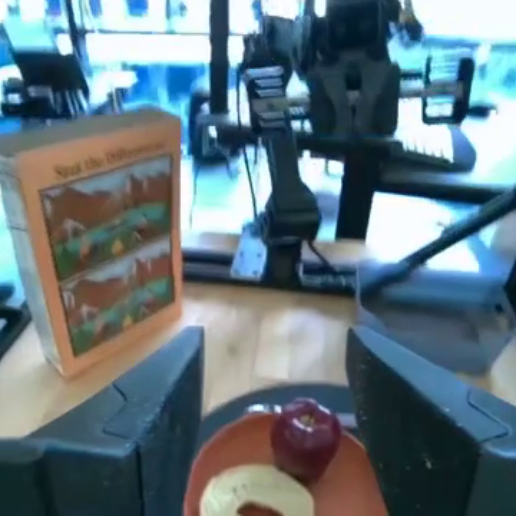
Question: Let's figure out how wide the box is.
Answer: 20.3 centimetres, roughly.

